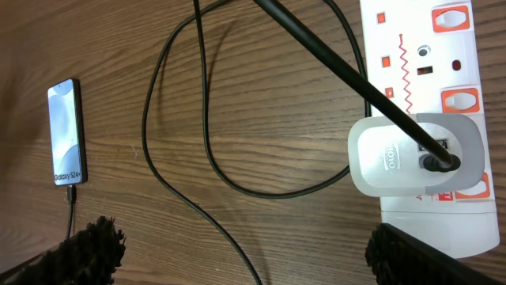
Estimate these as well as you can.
Figure out the distance from the fingertips to the phone at pixel column 64, row 94. No need to be exact.
=> 421 millimetres.
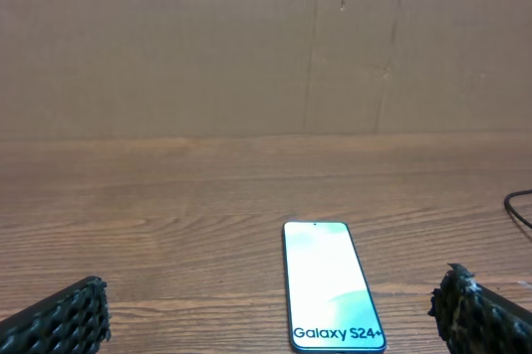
Figure out the distance from the fingertips to the phone at pixel column 334, row 319. No need to be exact.
=> 201 millimetres.
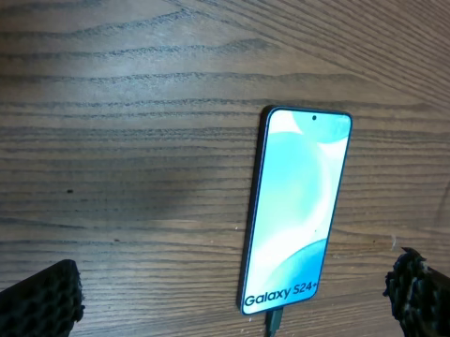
Figure out the distance from the fingertips to the phone at pixel column 303, row 134. No need to be exact.
=> 134 millimetres.
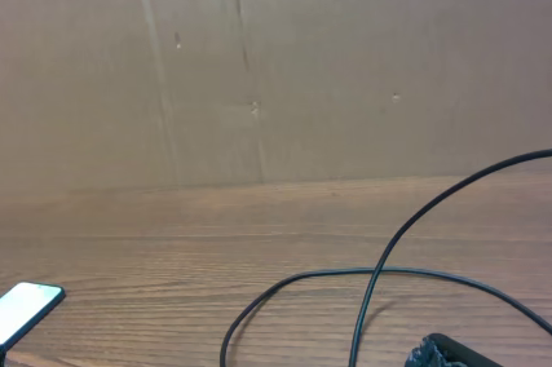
Figure out the distance from the fingertips to the phone at pixel column 10, row 317. No need to be exact.
=> 413 millimetres.
